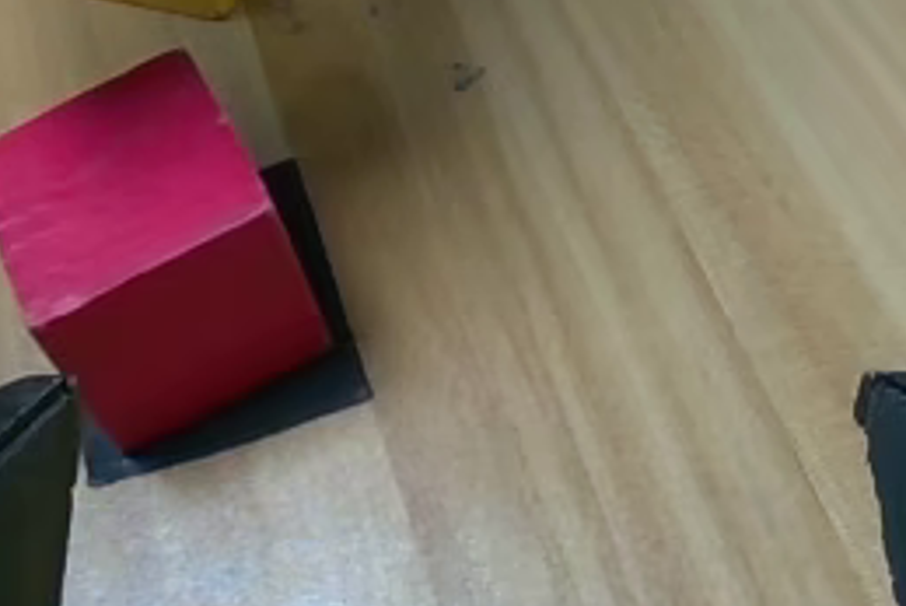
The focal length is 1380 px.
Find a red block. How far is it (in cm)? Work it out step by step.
Pixel: (155, 274)
Edge pixels: (71, 103), (223, 407)
Apparent span = sqrt((223 - 71)^2 + (407 - 103)^2) = 340 px
Real span ≈ 5.5 cm
Distance from the camera = focal length * real span / apparent span = 1380 * 5.5 / 340 = 22.3 cm
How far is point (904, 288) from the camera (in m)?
0.22
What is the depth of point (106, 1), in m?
0.29
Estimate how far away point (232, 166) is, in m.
0.21
